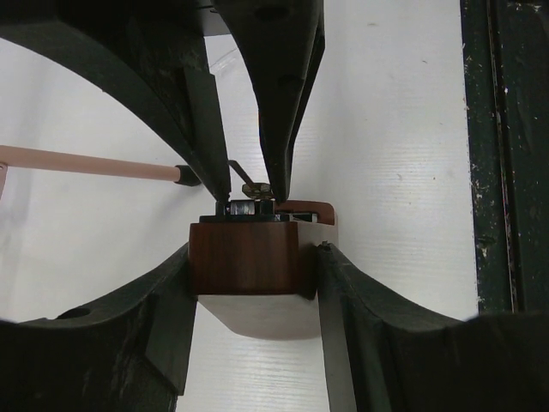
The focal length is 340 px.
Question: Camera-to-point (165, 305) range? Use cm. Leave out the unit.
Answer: 9.4

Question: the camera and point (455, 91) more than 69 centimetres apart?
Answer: No

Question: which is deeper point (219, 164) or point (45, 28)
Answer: point (219, 164)

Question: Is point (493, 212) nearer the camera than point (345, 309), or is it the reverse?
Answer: point (345, 309)

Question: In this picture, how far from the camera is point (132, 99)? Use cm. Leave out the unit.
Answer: 10.9

